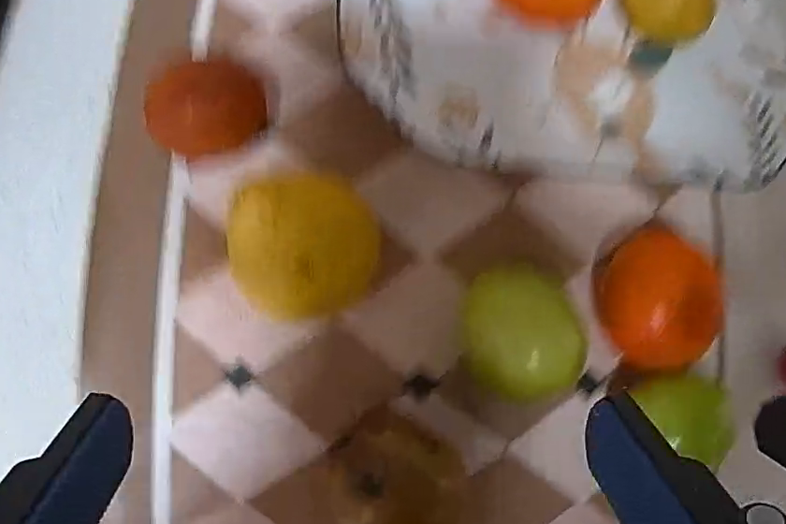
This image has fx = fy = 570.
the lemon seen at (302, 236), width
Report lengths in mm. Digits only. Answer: 60
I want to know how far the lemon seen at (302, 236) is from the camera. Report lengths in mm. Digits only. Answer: 208
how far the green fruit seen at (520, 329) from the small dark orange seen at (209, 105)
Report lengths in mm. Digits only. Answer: 155
